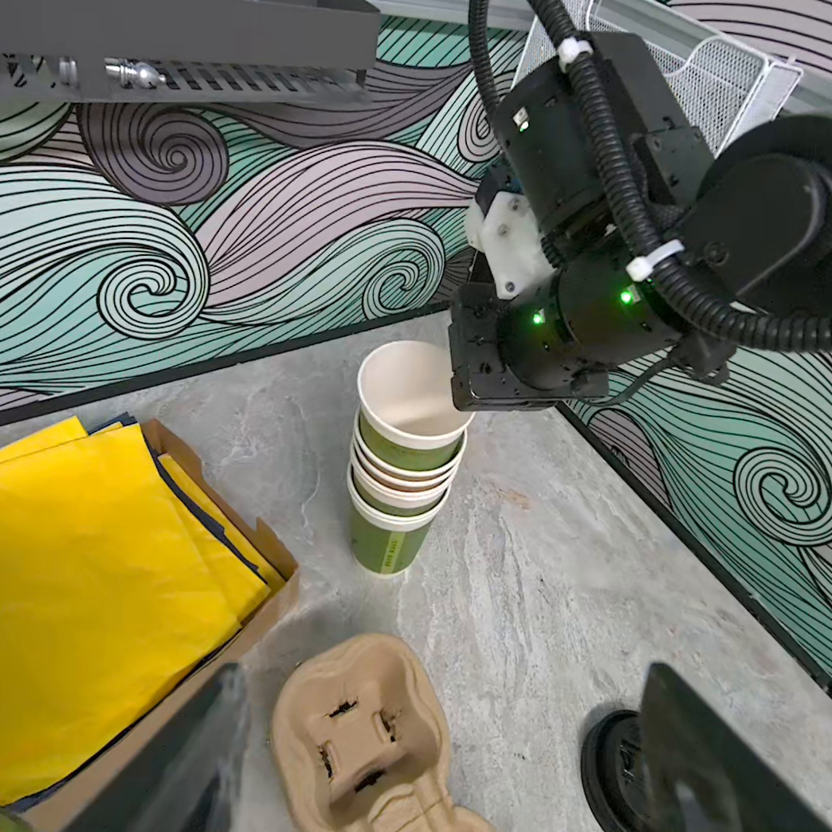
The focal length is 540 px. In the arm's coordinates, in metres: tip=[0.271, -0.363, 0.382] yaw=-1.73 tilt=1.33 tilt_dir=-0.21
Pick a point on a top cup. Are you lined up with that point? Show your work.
Top cup: at (416, 424)
Spot straight below the gripper: below the image
Error right in the image ≈ 0.019 m
Error up in the image ≈ 0.238 m
Image right, in the arm's axes = (cos(yaw), sin(yaw)) = (cos(-1.73), sin(-1.73)) = (-0.159, -0.987)
Image up, in the arm's axes = (-sin(yaw), cos(yaw)) = (0.987, -0.159)
Move = error right × image right + error up × image up = 0.019 × (-0.159, -0.987) + 0.238 × (0.987, -0.159) = (0.232, -0.057) m
Goal = tip + move = (0.271, -0.363) + (0.232, -0.057) = (0.503, -0.420) m
Length of the move = √(0.232² + (-0.057)²) = 0.239 m
Lined up (within 0.02 m)? 0.239 ≥ 0.02, so no
